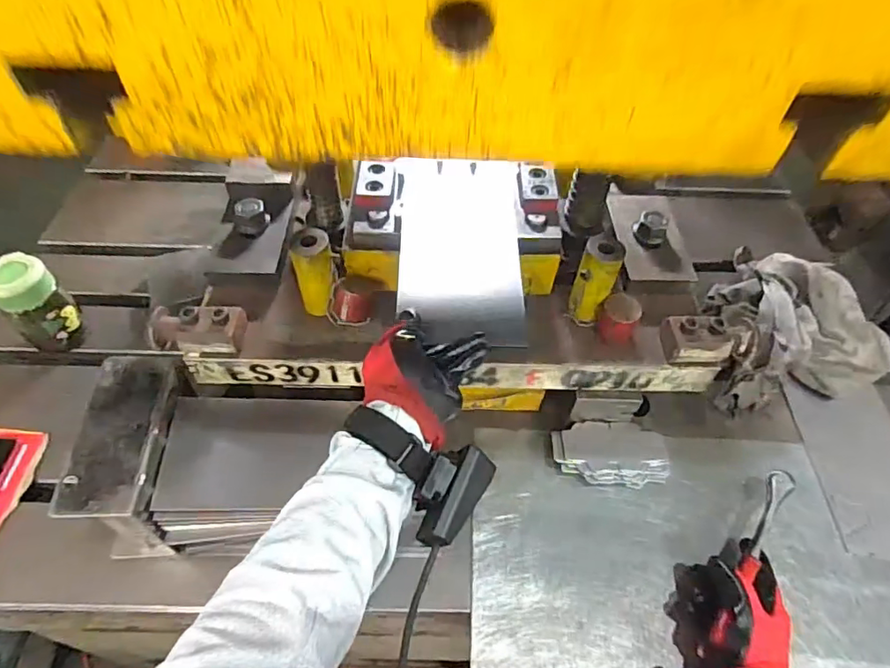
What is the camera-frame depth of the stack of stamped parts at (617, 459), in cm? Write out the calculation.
Edge pixels: (551, 451), (669, 456)
Physical size across the line of sight ≈ 13.7 cm
Size in the image = √((669 - 551)² + (456 - 451)²) = 118 px
Focal length ≈ 550 px
Distance from the camera = focal length × physical size / size in the image = 550 × 13.7 / 118 = 63.9 cm
